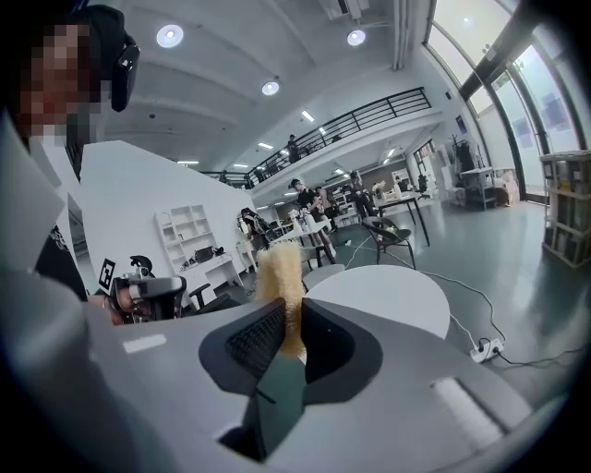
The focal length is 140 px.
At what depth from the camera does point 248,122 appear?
3.134m

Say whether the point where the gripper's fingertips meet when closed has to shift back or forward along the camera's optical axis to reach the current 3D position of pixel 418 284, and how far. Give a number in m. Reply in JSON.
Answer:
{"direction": "forward", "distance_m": 0.041}

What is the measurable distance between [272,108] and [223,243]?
3.666 m

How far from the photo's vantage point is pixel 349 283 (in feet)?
0.774

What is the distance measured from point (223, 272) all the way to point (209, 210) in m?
1.499

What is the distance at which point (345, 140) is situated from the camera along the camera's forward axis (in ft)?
11.875

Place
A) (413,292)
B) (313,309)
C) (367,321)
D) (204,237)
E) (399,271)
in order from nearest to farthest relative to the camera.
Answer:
(367,321) < (313,309) < (413,292) < (399,271) < (204,237)

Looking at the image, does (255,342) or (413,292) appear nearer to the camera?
(255,342)

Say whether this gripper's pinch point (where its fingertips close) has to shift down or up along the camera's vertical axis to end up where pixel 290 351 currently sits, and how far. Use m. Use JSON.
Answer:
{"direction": "down", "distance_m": 0.053}

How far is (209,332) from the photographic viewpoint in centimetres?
5.4

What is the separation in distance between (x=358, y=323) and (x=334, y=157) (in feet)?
15.160

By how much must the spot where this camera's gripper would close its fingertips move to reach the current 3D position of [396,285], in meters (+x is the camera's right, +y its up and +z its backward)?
(0.155, -0.024, -0.065)

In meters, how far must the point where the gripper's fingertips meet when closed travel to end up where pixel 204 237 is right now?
3.184

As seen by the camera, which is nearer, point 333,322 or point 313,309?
point 333,322

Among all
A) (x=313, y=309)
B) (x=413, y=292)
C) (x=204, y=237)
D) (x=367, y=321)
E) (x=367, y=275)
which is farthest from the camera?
(x=204, y=237)

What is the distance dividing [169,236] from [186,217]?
525 mm

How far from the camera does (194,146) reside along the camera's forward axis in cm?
310.4

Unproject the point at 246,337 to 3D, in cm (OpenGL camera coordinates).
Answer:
(-2.8, -5.9, -6.5)

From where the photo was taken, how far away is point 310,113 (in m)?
3.320

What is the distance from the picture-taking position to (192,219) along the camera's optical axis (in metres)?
2.570

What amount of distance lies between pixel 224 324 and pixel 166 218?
327.8 centimetres

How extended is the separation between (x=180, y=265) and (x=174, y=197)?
4.872ft

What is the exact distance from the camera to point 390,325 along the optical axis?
6.1 cm

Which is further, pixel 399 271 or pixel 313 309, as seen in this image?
pixel 399 271

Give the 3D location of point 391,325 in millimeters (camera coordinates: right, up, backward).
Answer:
(53, -52, -61)

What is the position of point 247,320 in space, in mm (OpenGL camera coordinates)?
(-28, -51, -71)

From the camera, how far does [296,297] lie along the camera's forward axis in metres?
0.109
